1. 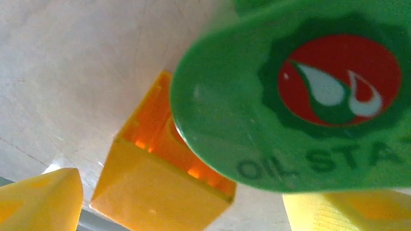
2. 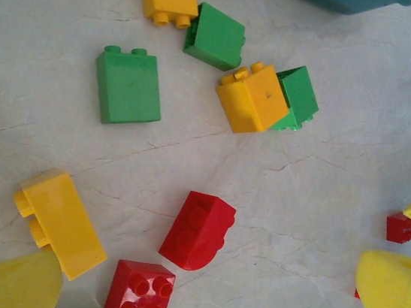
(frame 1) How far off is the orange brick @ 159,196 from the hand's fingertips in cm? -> 1.5 centimeters
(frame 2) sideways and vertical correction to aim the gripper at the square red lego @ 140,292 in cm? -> left: 3.8 centimeters, down: 7.0 centimeters
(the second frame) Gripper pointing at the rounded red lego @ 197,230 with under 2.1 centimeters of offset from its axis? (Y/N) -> N
